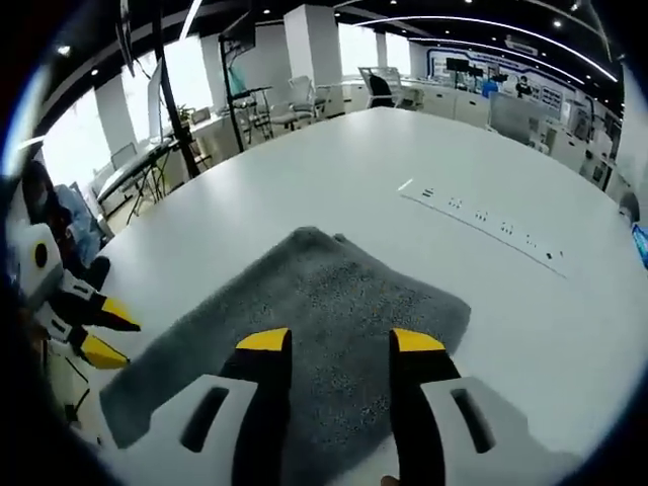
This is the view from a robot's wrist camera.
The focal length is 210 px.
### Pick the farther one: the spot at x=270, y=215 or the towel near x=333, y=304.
Looks like the spot at x=270, y=215.

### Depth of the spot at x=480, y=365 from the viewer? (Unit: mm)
It's 116 mm away.

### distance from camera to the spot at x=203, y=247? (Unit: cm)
The camera is 25.4 cm from the spot at x=203, y=247.

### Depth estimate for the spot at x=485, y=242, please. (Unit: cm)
Close to 20.6 cm.

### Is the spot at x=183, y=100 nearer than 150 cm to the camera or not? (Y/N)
N

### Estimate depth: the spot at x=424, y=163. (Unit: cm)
Close to 35.9 cm.

